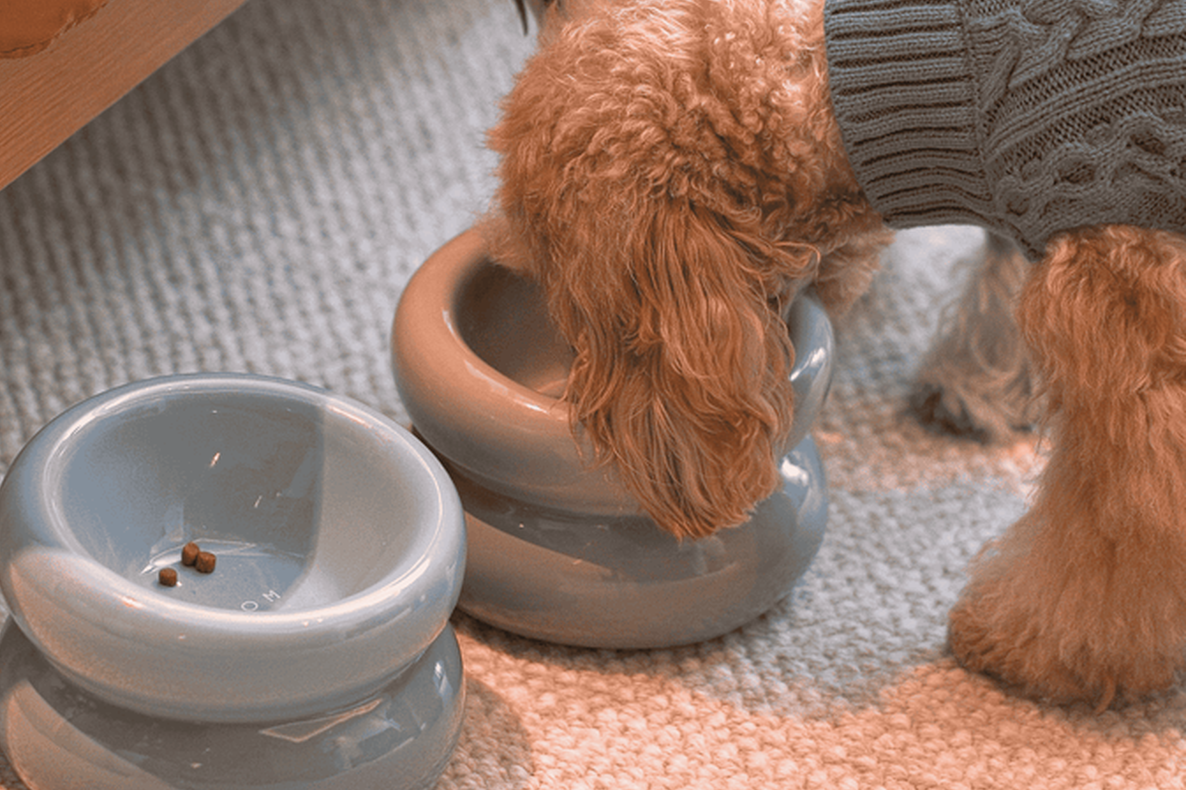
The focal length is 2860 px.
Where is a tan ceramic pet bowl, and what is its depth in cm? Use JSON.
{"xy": [563, 496], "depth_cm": 104.7}
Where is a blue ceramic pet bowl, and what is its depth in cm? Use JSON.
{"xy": [237, 640], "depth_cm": 91.6}
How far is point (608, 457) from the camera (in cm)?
102.0
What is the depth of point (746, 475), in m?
1.018
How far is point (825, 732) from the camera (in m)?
1.064
